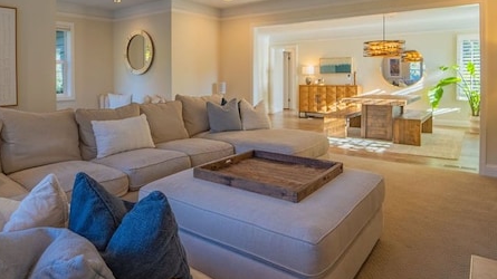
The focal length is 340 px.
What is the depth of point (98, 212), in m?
1.053
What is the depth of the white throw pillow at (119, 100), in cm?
538.3
